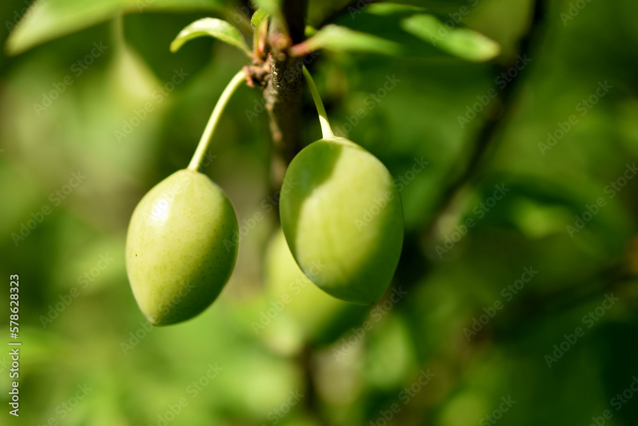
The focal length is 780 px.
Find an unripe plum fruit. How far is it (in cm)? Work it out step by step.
Location: (343, 219)
Endpoints: (321, 140), (366, 303)
Size in the image = sqrt((366 - 321)^2 + (303 - 140)^2) = 169 px
True size: about 2.6 cm
Depth = focal length * true size / size in the image = 780 * 2.6 / 169 = 12.0 cm
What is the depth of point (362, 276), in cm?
11.9
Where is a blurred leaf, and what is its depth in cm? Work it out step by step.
Location: (348, 41)
Endpoints: (299, 44), (400, 45)
Size in the image = sqrt((400 - 299)^2 + (45 - 44)^2) = 101 px
True size: about 1.4 cm
Depth = focal length * true size / size in the image = 780 * 1.4 / 101 = 10.8 cm
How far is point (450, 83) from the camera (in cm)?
20.1
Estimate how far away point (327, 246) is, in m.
0.118
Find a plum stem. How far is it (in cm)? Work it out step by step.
Location: (215, 119)
Endpoints: (190, 169), (242, 68)
Size in the image = sqrt((242 - 190)^2 + (169 - 68)^2) = 114 px
True size: about 2.0 cm
Depth = focal length * true size / size in the image = 780 * 2.0 / 114 = 13.7 cm
